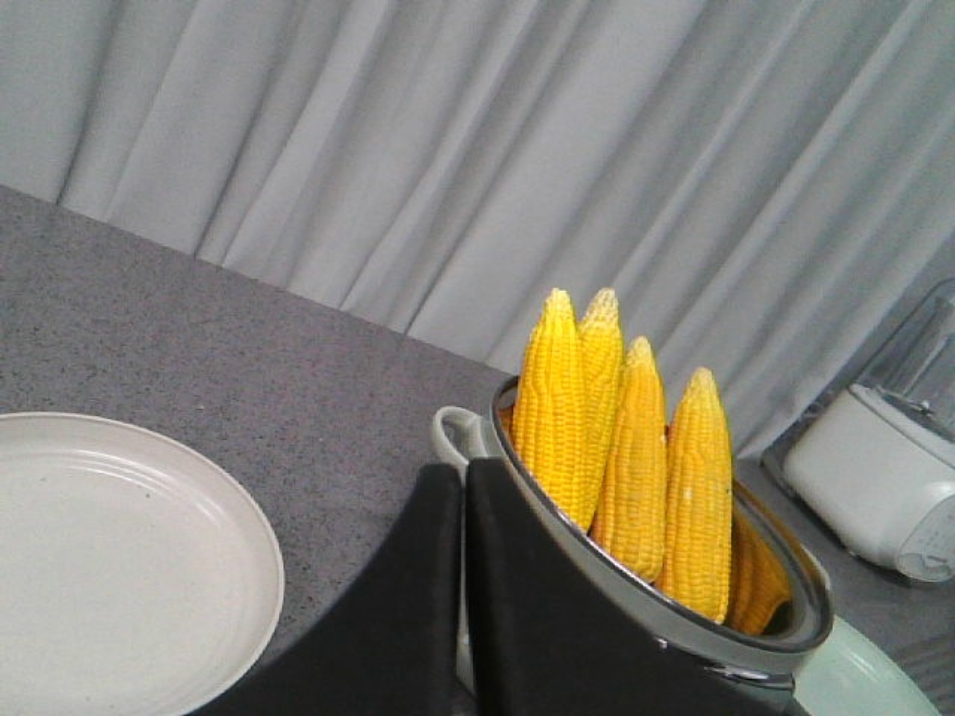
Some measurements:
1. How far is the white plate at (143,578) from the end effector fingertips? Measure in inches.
roughly 12.6 inches
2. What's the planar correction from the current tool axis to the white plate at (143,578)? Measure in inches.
left by 6.2 inches and down by 7.3 inches
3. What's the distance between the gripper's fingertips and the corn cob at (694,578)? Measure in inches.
roughly 16.4 inches
